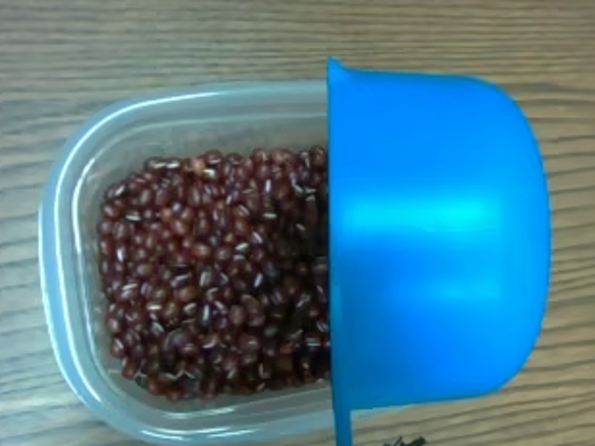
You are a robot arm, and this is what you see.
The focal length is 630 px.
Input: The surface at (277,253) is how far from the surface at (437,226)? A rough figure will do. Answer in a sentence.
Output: Taking depth into account, the surface at (437,226) and the surface at (277,253) are 5 inches apart.
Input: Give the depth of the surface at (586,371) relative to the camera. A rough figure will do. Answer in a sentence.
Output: From the viewpoint of this photo, the surface at (586,371) is 12 inches away.
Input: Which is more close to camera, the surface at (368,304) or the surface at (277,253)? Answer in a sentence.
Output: Of the surface at (368,304) and the surface at (277,253), the shallower in depth is the surface at (368,304).
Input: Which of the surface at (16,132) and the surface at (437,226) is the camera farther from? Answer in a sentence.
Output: Given the surface at (16,132) and the surface at (437,226), the farther one from the lens is the surface at (16,132).
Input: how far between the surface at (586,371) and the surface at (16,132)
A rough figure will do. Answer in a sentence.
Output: The surface at (16,132) lies at a distance from the surface at (586,371) of about 11 inches.
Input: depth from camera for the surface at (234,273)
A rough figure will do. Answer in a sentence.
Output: In this image, the depth of the surface at (234,273) is roughly 9 inches.
